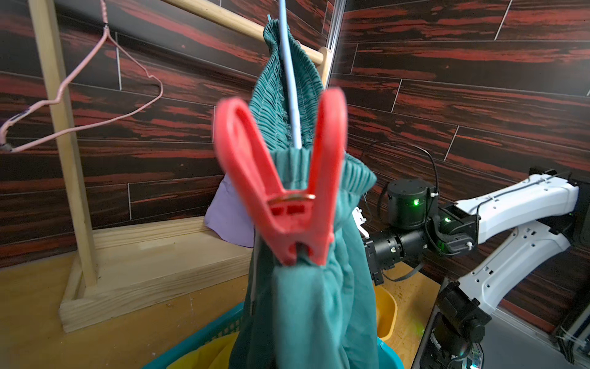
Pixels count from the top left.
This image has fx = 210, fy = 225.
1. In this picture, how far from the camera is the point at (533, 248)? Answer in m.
0.373m.
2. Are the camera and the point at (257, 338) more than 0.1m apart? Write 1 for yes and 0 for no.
0
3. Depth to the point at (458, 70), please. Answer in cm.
63.9cm.
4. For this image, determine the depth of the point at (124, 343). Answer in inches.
14.5in.
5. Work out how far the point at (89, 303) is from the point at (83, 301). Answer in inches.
0.4in.
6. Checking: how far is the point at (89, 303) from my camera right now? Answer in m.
0.367m.
